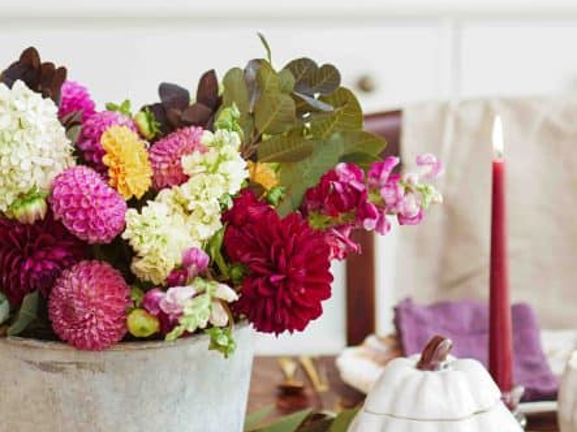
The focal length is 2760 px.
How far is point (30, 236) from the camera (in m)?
1.92
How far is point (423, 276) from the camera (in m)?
3.10
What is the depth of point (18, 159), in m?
1.88
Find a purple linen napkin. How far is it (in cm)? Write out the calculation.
Location: (476, 338)
Edges: (396, 307), (558, 380)
Size in pixels = √((558 - 396)² + (380 - 307)²) = 178 px
Real size ≈ 16.0 cm
Distance from the camera = focal length · real size / size in pixels = 2760 · 16.0 / 178 = 248.1 cm
